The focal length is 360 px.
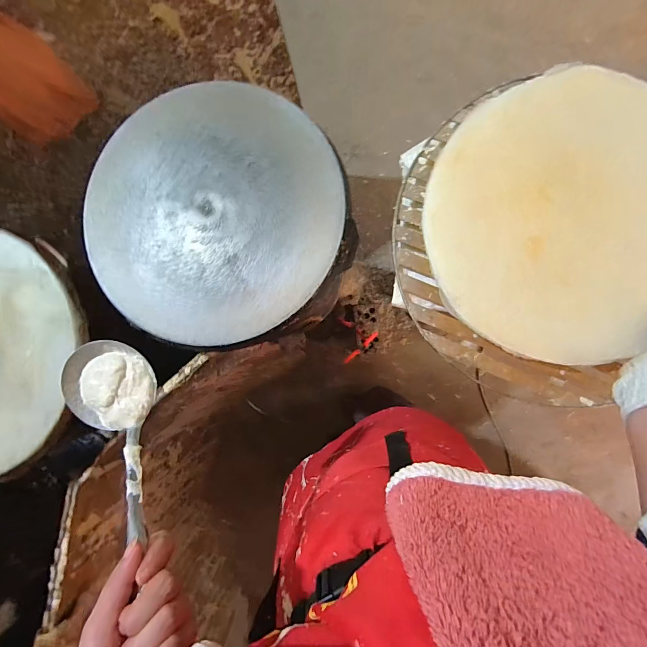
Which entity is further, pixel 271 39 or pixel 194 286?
pixel 271 39

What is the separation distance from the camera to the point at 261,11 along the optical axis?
68.4cm

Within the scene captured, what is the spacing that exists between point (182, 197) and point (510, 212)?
463 mm

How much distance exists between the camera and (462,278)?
0.491 meters

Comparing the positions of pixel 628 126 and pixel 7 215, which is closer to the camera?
pixel 628 126

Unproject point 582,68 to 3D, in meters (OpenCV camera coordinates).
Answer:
(0.344, -0.338, 0.473)

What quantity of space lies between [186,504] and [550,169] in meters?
1.277

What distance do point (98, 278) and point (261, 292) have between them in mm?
253

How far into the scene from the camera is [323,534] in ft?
1.258

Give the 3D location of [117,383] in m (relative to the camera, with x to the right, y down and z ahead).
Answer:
(-0.214, 0.062, 0.370)

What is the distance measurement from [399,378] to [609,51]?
4.571 ft

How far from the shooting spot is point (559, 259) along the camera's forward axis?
48.0 centimetres

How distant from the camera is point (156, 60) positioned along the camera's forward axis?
657 mm

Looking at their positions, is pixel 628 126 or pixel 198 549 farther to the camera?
pixel 198 549

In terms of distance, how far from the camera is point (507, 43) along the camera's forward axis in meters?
1.395

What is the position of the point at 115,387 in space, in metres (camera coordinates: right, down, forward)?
(-0.215, 0.066, 0.369)

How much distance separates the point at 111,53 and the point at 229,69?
0.233 meters

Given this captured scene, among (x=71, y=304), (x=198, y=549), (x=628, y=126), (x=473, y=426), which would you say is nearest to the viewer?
(x=628, y=126)

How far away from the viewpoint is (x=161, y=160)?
0.520 meters

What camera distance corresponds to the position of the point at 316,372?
1443 mm

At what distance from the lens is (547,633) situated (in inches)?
5.81

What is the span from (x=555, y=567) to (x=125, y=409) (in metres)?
0.374

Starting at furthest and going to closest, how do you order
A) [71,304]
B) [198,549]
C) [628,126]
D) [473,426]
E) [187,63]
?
1. [473,426]
2. [198,549]
3. [187,63]
4. [71,304]
5. [628,126]
